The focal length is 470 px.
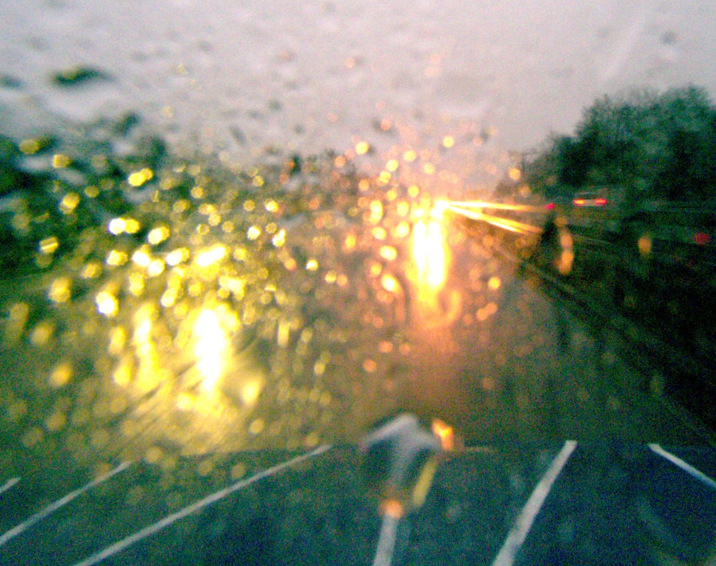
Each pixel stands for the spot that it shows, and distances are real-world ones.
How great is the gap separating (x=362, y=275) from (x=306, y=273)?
61.8 inches

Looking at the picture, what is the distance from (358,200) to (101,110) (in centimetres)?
5805

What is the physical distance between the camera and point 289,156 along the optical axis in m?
46.4

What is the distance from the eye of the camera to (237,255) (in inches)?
377

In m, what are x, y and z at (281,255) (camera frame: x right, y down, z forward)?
(-1.86, -0.76, 12.39)

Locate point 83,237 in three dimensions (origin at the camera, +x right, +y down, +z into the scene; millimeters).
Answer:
(-9802, -1793, 18492)

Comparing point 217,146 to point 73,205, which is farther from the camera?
point 217,146

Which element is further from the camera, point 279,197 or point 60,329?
point 279,197

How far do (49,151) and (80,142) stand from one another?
117cm

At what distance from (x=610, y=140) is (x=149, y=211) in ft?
167

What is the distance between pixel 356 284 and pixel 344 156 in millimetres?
61398

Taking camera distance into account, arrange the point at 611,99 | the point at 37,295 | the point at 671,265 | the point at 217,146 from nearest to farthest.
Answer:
1. the point at 671,265
2. the point at 37,295
3. the point at 217,146
4. the point at 611,99

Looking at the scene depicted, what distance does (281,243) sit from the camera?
1270 cm

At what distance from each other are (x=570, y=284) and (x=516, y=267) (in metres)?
2.38

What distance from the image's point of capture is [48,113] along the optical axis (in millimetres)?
20808

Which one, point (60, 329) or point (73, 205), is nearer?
point (60, 329)

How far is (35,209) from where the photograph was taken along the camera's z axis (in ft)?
55.5

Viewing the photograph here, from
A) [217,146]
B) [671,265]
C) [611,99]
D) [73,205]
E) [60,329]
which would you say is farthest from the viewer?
[611,99]

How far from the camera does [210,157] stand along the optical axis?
37.5m

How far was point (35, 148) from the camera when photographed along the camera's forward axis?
21644 mm

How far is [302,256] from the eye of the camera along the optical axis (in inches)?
590

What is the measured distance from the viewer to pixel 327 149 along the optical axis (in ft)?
225

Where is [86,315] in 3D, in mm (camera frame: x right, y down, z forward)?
(-4121, 415, 8084)
